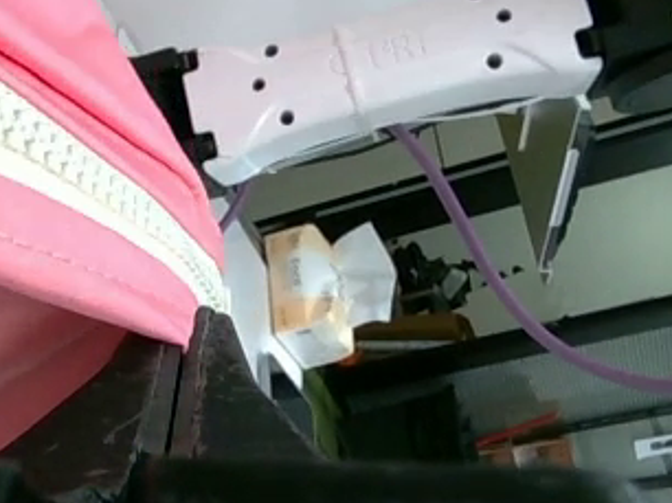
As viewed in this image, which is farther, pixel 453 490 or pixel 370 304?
pixel 370 304

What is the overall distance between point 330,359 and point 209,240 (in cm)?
87.7

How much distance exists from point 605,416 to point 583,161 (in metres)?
4.160

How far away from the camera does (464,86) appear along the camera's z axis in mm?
420

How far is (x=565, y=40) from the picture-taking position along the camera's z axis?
16.15 inches

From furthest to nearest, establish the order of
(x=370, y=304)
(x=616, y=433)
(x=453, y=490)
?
(x=616, y=433) → (x=370, y=304) → (x=453, y=490)

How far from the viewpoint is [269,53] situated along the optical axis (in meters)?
0.432

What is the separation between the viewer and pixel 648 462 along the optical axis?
479.0cm

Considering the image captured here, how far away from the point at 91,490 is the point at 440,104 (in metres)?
0.380

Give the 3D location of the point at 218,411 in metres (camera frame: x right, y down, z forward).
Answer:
(-0.013, 0.018, 0.095)

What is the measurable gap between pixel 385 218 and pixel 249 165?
3431mm

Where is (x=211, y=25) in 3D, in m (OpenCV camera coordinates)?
(-0.111, -0.202, 0.757)

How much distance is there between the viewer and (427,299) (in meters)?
4.612

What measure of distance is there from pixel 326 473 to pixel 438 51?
400mm

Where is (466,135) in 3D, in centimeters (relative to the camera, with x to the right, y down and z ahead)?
(50.3, -45.8, 346.8)

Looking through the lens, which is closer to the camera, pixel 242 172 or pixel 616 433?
pixel 242 172

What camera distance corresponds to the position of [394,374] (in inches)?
168.30

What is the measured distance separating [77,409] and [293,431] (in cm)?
2.4

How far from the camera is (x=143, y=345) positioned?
0.119 metres

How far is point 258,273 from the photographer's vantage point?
960mm

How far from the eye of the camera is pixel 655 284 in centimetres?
420.7

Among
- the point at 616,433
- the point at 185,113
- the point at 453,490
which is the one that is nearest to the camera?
the point at 453,490

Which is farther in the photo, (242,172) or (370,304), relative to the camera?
(370,304)
